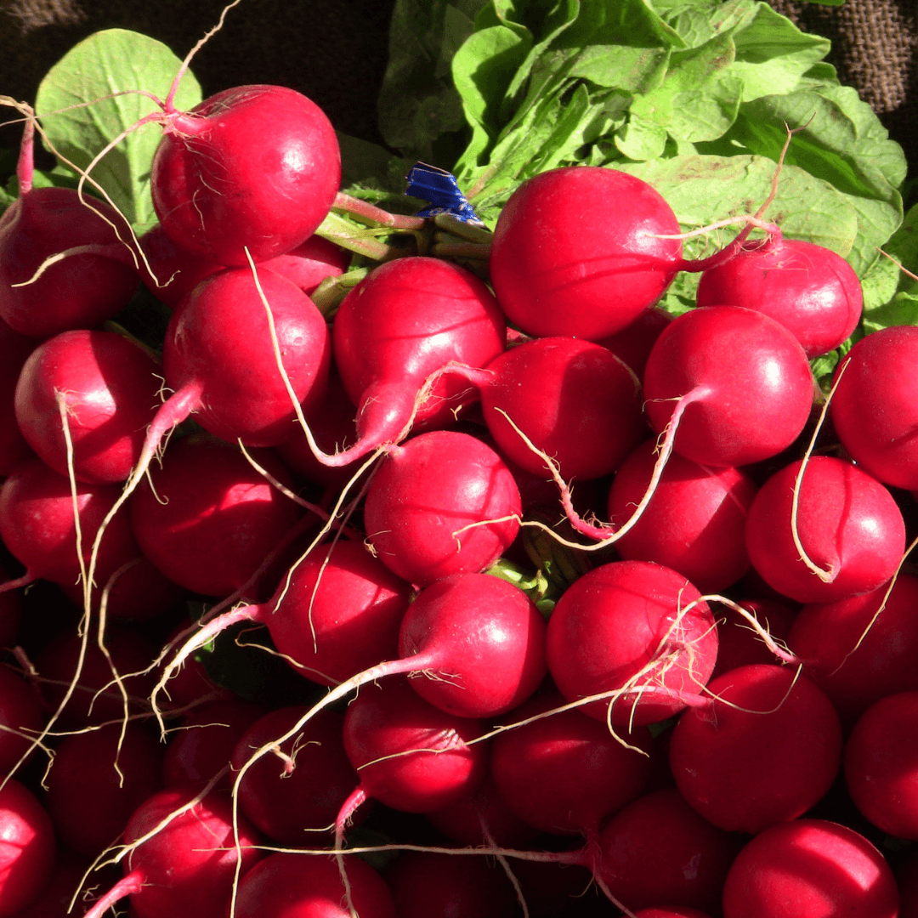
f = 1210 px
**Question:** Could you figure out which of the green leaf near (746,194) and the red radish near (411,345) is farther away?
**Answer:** the green leaf

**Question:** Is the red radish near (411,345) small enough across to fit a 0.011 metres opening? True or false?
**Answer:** false

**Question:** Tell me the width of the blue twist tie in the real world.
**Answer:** 0.009 metres

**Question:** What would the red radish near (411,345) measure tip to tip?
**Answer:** 0.037 metres

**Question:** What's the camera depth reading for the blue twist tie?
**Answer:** 0.220 metres

